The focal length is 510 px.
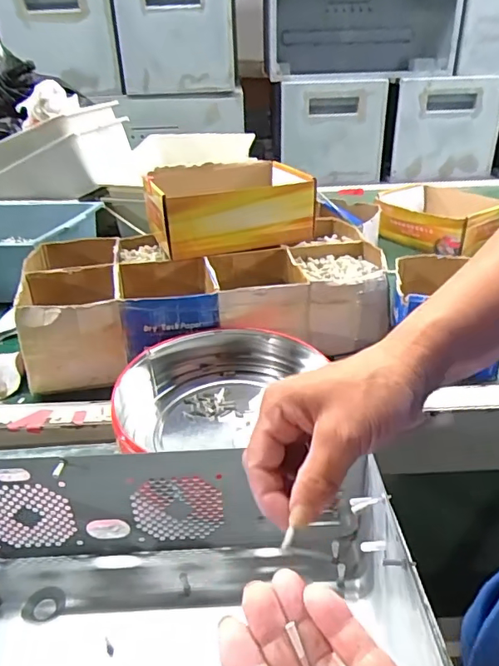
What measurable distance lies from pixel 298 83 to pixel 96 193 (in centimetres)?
74.5

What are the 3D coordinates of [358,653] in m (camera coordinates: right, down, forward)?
(0.044, 0.130, 0.207)

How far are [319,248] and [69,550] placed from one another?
0.530 m

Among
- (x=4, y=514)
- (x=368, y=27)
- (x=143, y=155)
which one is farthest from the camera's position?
(x=368, y=27)

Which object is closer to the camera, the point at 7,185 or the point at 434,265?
the point at 434,265

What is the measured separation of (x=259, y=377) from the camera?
65.5cm

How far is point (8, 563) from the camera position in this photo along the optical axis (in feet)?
1.427

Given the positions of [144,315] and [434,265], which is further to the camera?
[434,265]

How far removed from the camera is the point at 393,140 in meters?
1.555

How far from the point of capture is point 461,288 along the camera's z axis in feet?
0.938

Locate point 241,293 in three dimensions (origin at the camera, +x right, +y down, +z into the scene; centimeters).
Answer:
(-1.0, -5.0, 63.9)

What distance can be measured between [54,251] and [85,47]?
88.0cm

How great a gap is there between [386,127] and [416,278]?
967mm

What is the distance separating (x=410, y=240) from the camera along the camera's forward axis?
3.545 ft

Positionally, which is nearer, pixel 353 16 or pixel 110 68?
pixel 110 68

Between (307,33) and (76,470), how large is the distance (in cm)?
168.5

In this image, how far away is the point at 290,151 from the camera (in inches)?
61.02

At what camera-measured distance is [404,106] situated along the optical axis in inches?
59.04

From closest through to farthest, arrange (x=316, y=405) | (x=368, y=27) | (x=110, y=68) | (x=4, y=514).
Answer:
(x=316, y=405)
(x=4, y=514)
(x=110, y=68)
(x=368, y=27)

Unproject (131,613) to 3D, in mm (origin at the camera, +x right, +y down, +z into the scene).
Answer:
(-92, 218, 397)

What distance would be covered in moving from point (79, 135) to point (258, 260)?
1.767 ft

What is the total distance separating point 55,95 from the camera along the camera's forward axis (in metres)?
1.034

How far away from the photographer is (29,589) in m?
0.418
